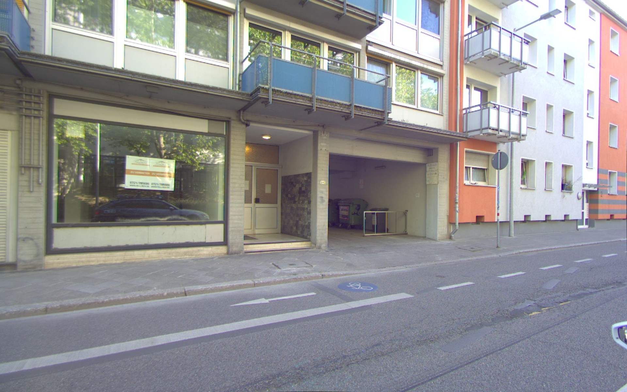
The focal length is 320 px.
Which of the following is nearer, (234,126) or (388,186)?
(234,126)

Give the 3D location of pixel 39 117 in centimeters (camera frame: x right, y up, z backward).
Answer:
(-538, 151, -624)

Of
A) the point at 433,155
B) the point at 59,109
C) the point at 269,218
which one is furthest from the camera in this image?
the point at 433,155

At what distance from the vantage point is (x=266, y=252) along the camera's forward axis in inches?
336

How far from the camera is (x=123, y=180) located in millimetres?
7120

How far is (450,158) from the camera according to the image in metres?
12.3

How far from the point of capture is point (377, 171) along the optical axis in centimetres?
1511

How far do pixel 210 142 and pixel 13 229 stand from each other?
4.70 m

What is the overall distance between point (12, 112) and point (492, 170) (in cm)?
1533

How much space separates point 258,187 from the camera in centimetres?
1115

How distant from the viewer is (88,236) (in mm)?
6769

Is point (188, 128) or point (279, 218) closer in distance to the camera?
point (188, 128)

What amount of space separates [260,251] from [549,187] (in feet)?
49.6

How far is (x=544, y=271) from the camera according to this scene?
7173mm

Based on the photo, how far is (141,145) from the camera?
12.8 meters

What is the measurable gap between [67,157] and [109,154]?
17.4 feet

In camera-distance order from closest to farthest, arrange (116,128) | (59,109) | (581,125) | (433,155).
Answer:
(59,109), (116,128), (433,155), (581,125)

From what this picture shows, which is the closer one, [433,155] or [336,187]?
[433,155]

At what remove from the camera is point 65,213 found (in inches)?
420

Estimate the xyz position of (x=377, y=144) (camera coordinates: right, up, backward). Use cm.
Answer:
(218, 181, -1135)

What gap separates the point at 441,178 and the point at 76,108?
1123cm

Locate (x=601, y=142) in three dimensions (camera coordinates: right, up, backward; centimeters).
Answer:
(1697, 318, -1914)

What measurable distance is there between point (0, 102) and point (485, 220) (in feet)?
50.6
